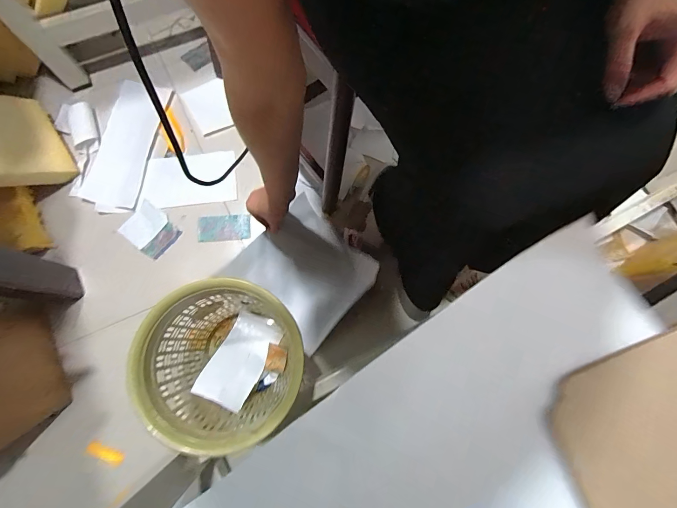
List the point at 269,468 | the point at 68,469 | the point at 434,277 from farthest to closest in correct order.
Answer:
the point at 68,469
the point at 434,277
the point at 269,468

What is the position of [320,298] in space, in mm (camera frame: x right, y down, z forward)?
(-42, 104, 798)

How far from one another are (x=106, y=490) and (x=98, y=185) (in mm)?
679

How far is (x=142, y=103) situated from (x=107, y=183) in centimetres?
24.2

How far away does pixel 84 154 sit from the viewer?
84.9 cm

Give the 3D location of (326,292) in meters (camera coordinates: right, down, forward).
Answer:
(-0.028, 0.090, 0.799)

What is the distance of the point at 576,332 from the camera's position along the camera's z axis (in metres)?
0.127

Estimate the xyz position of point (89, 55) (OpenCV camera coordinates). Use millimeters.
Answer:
(-649, -515, 901)

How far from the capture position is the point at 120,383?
763 mm

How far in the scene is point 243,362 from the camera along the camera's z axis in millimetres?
732

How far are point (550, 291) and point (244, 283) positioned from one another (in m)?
0.492

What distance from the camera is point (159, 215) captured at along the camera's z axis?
2.697 ft

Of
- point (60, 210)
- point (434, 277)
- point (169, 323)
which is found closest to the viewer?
point (169, 323)

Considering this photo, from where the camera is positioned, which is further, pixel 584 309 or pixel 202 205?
pixel 202 205

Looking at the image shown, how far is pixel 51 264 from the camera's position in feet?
2.651

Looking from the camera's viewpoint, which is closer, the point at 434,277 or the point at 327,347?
the point at 434,277

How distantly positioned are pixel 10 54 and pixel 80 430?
893mm

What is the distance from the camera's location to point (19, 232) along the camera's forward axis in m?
0.766

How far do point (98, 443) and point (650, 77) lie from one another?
3.545 feet

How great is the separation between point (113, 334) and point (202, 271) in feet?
0.734

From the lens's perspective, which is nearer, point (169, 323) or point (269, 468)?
point (269, 468)

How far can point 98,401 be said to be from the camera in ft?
2.456

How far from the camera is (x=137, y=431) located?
2.511ft
